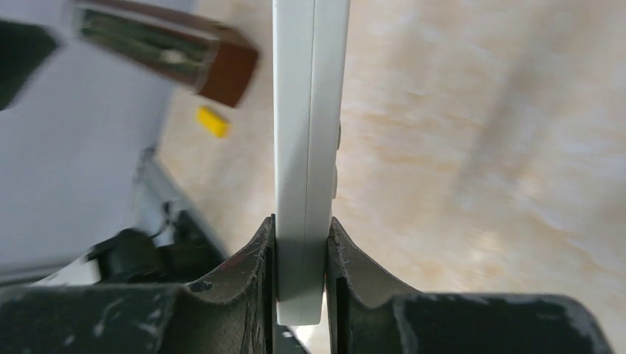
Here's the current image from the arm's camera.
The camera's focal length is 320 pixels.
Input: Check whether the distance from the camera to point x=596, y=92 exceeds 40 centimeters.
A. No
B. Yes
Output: A
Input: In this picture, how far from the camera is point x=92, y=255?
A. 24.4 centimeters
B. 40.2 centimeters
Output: B
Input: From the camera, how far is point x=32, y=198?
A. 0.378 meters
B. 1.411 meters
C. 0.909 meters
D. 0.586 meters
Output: D
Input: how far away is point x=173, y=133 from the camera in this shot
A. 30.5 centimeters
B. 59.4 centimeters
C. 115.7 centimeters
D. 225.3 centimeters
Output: B
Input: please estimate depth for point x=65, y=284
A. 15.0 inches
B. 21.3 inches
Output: A
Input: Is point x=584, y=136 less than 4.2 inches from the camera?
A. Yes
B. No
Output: B
